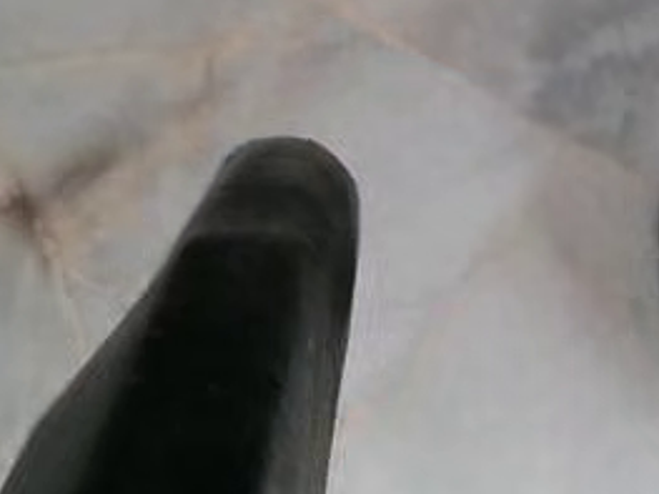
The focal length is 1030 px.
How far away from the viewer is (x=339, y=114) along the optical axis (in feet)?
2.182

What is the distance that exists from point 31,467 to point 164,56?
0.635 metres

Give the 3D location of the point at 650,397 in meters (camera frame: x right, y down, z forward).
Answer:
(0.205, 0.096, 0.643)

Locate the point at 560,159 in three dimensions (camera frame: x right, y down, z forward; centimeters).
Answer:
(14.7, -5.6, 63.8)

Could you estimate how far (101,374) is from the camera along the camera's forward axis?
0.073 m

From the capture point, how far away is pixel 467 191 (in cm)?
65.4

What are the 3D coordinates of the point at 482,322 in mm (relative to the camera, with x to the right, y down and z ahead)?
(99, 48, 661)

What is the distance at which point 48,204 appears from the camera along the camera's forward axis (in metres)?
0.712

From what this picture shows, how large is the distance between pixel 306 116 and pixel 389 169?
0.064 metres

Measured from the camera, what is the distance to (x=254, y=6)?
669 mm

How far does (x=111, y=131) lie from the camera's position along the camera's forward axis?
0.698 meters

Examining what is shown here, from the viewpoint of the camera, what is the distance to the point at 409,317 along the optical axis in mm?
671

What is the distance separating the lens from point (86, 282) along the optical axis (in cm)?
71.3

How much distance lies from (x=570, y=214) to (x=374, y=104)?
0.145m

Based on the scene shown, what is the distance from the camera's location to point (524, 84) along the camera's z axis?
638 millimetres
